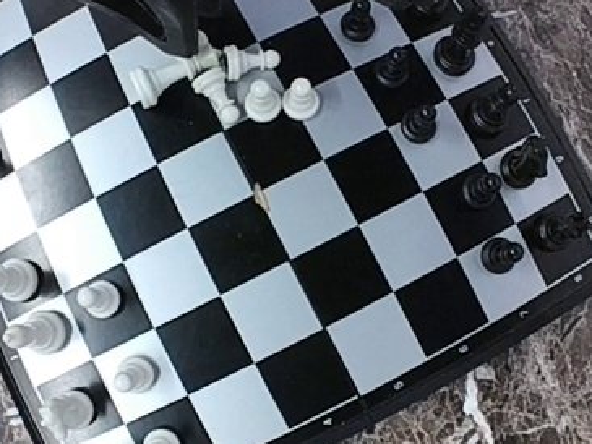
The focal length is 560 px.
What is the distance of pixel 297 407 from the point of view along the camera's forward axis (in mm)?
222

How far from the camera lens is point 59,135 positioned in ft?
0.783

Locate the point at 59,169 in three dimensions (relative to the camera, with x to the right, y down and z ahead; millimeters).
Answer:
(-107, -24, 236)

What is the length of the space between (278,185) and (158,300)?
7.0cm

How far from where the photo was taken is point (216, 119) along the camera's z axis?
0.239 meters

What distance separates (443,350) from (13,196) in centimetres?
20.4

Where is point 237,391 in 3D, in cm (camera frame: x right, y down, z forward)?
(-2.4, 7.0, 22.3)

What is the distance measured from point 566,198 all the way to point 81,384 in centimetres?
23.2

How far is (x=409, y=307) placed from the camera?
0.228 metres

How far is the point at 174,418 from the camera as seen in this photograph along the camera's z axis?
0.221 meters

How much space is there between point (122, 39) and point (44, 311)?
0.131 meters

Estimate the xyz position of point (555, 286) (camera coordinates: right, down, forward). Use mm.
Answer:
(116, 28, 229)

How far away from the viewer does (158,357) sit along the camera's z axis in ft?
0.736

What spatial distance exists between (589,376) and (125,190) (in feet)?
0.771

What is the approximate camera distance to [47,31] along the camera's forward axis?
0.247 meters

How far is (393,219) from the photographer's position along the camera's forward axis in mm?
233

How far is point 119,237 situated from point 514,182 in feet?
0.568

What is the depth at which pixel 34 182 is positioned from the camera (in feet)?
0.772
